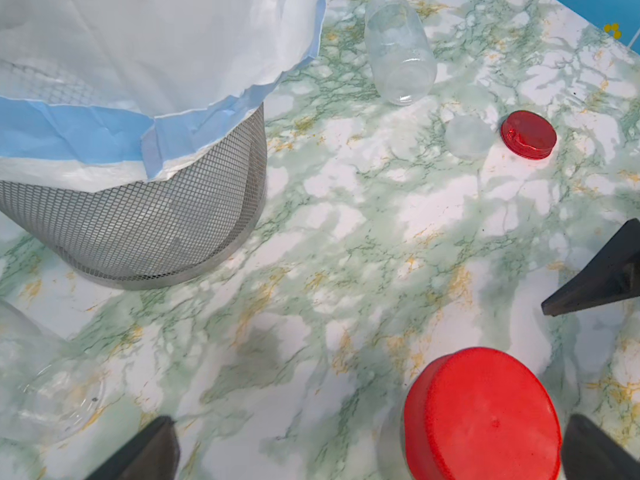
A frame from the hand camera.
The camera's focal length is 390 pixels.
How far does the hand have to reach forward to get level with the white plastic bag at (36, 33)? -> Around 8.3 centimetres forward.
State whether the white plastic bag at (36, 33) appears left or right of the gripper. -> Left, that's it.
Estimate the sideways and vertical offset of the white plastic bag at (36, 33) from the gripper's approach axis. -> Shift 11.1 centimetres left and 7.9 centimetres up.
